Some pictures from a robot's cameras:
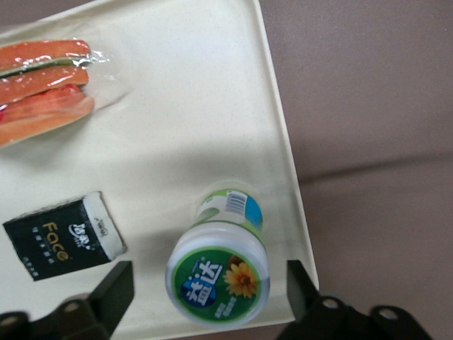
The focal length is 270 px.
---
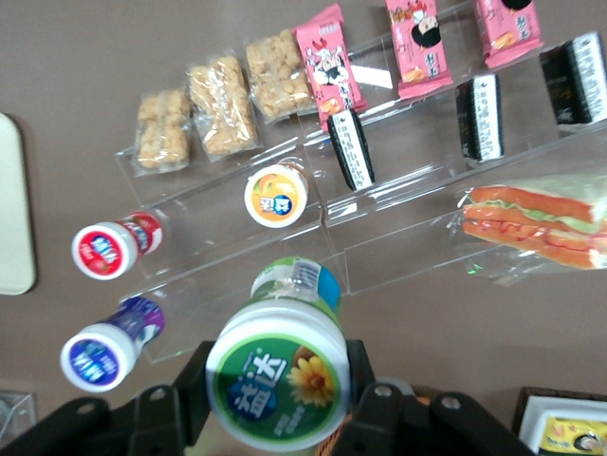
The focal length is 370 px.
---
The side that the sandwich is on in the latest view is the right.
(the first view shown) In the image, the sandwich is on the left.
